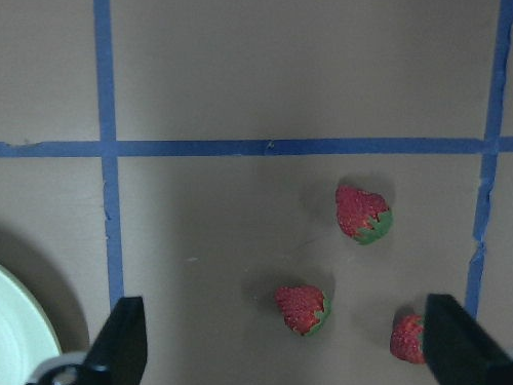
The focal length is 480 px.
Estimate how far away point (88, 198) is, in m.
0.30
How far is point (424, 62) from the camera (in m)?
0.29
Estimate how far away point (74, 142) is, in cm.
29.4
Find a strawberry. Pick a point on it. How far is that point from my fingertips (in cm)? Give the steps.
Where the fingertips would meet: pixel (283, 313), depth ≈ 15.9 cm
Strawberry: pixel (362, 212), depth ≈ 28.0 cm
Ahead = object depth - fingertip depth = 28.0 - 15.9 = 12.1 cm
Right of the fingertips ≈ 5.5 cm
Down from the fingertips ≈ -3.0 cm
Total distance = sqrt(ahead^2 + right^2 + down^2) = sqrt(12.1^2 + 5.5^2 + (-3.0)^2) = 13.6 cm
